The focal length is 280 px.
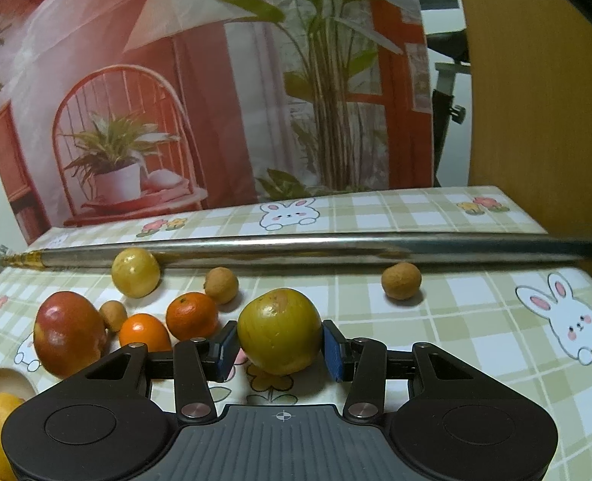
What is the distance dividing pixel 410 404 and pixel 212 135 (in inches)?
23.42

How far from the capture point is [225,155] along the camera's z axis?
1.884 ft

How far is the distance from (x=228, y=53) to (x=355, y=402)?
1.941 ft

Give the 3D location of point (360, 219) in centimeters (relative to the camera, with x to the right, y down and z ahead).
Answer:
(7.3, -2.4, 31.4)

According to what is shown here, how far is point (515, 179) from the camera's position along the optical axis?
33.9 centimetres

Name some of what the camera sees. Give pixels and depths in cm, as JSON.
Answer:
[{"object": "green-yellow round fruit", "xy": [279, 331], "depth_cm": 11.4}, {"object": "desk", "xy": [464, 337], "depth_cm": 15.5}]

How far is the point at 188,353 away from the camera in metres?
0.082

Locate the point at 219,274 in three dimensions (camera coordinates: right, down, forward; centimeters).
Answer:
(-5.9, 2.6, 21.3)

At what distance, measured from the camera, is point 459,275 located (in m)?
0.207

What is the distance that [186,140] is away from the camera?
55.3 centimetres

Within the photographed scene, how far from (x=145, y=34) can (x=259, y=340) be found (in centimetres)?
64.3

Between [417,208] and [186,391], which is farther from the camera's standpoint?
[417,208]

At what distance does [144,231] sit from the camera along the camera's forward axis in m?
0.379

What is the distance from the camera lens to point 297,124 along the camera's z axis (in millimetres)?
538

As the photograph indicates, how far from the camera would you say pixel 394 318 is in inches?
7.17

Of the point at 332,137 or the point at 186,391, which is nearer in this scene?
the point at 186,391

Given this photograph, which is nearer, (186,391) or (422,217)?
(186,391)

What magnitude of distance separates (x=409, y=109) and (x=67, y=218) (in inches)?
36.66
